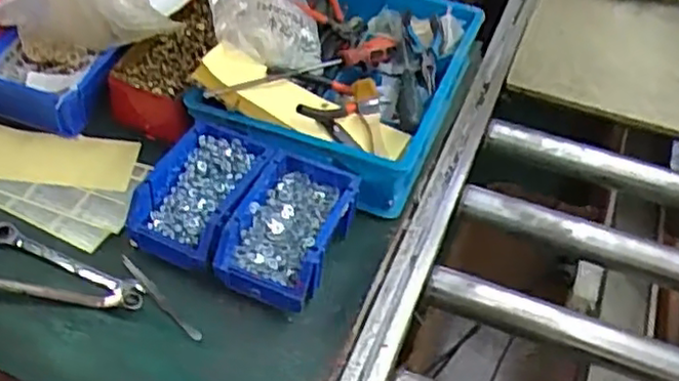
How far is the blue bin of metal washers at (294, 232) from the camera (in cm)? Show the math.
Edges: (321, 162), (250, 298)
Physical span: about 16.1 cm
Apparent span = sqrt((321 - 250)^2 + (298 - 162)^2) = 153 px
Focal length: about 700 px
Depth = focal length * physical span / apparent span = 700 * 16.1 / 153 = 73.7 cm
